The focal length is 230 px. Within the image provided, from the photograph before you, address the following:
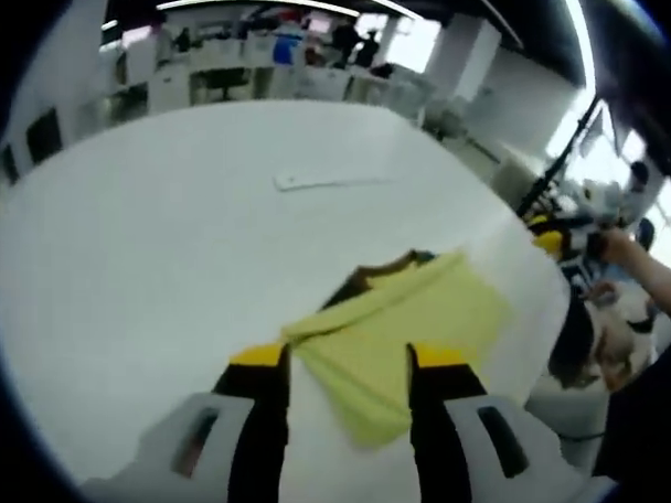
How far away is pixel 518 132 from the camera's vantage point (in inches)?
119.97

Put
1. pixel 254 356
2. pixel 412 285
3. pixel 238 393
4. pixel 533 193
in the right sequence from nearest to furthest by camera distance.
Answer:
1. pixel 238 393
2. pixel 254 356
3. pixel 412 285
4. pixel 533 193

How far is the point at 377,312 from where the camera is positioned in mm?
307

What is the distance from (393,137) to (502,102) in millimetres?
4589

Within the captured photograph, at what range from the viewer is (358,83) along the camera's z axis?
2.383m

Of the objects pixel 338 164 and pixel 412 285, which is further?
pixel 338 164

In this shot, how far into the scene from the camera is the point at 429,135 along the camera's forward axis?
10.034 feet

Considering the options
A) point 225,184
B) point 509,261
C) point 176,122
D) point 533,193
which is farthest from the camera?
point 533,193

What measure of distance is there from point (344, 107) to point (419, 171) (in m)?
0.508

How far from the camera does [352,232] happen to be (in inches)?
15.78

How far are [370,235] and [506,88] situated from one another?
5.160 m

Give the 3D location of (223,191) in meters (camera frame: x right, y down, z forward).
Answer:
(-0.211, -0.111, 0.395)

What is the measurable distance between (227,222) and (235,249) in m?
0.061

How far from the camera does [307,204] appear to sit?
0.421 meters

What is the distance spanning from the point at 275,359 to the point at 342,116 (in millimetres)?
898

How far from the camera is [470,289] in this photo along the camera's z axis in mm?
374

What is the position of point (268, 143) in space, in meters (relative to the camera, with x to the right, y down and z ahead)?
(-0.173, -0.273, 0.539)

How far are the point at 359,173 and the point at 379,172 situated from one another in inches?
2.43

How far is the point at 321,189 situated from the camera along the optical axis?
460mm

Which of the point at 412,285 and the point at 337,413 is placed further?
the point at 412,285

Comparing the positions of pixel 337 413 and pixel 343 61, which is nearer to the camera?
pixel 337 413

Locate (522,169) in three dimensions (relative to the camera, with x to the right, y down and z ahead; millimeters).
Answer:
(1735, -761, 1569)

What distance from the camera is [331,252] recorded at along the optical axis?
0.364 m
